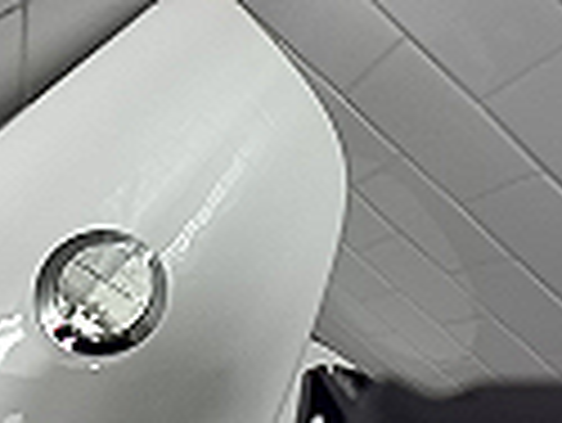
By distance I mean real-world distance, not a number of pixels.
Input: Estimate the distance that separates the spot at pixel [312, 218] and the spot at pixel [514, 137].
Output: approx. 7.3 inches
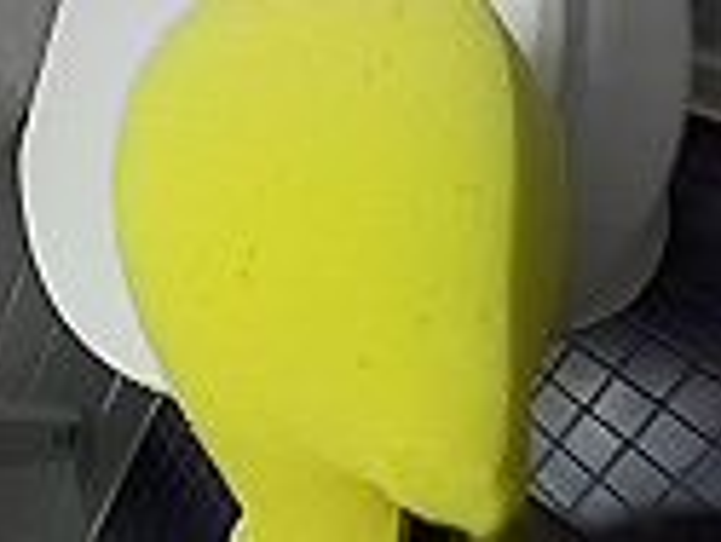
Input: Estimate the distance that separates the spot at pixel [666, 262] and the spot at pixel [706, 325].
Output: approx. 2.6 inches
